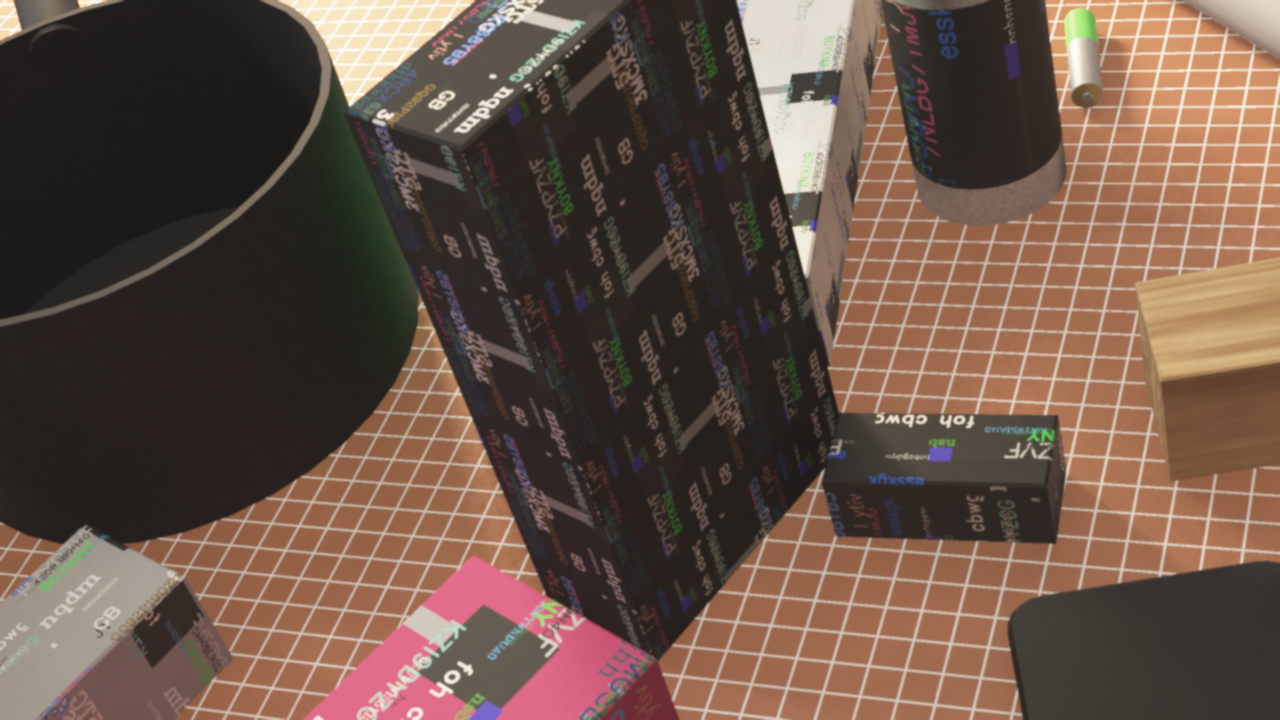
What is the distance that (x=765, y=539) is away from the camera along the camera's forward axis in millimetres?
565

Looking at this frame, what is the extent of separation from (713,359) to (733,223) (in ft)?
0.119

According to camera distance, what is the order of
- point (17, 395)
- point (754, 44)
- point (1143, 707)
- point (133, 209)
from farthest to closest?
1. point (133, 209)
2. point (754, 44)
3. point (17, 395)
4. point (1143, 707)

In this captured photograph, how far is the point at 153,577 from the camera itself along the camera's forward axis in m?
0.558

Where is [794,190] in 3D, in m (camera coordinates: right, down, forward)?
(0.047, -0.052, 0.615)

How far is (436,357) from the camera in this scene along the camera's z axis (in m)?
0.658

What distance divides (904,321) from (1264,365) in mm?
129

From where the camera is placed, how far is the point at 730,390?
1.738 ft

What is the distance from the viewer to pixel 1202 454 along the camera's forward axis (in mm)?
537

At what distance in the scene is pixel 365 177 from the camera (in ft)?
2.094

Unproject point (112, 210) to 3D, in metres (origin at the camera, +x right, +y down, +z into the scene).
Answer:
(-0.192, -0.055, 0.734)

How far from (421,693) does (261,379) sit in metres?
0.183

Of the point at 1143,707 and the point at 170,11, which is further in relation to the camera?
the point at 170,11

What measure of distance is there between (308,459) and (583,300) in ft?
0.617

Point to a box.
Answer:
[610, 288]

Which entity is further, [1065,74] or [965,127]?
[1065,74]

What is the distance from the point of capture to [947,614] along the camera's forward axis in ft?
1.740

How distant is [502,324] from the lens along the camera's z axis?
467mm
